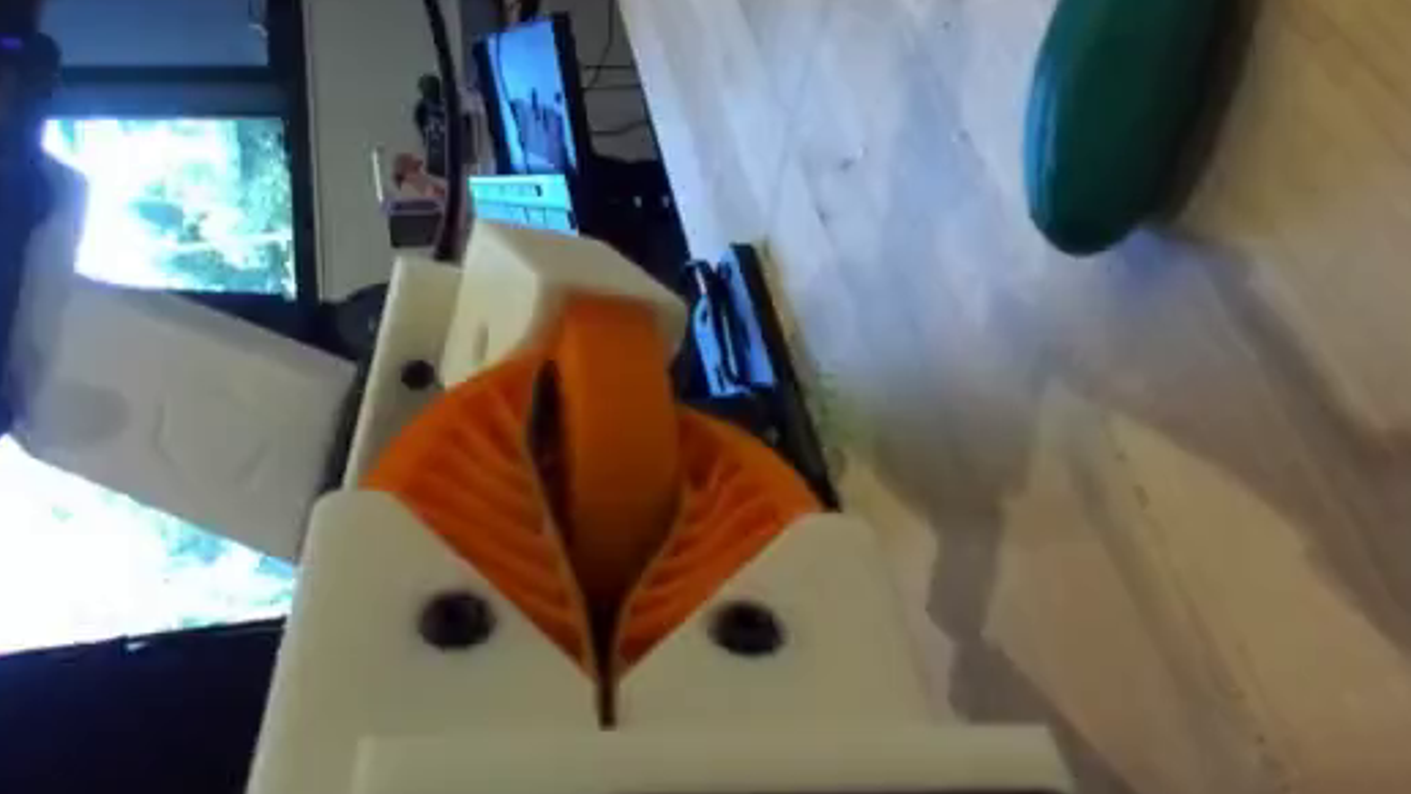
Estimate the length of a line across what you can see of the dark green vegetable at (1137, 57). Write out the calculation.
Real size ≈ 4.0 cm
Endpoints: (1048, 24), (1221, 89)
Apparent size = sqrt((1221 - 1048)^2 + (89 - 24)^2) = 185 px
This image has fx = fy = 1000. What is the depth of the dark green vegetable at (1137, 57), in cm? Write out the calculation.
Depth = focal length * real size / apparent size = 1000 * 4.0 / 185 = 21.6 cm
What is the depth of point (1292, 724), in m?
0.210
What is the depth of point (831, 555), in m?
0.159
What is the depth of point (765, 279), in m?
0.460
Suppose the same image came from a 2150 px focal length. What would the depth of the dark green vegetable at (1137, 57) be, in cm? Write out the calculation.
Depth = focal length * real size / apparent size = 2150 * 4.0 / 185 = 46.5 cm
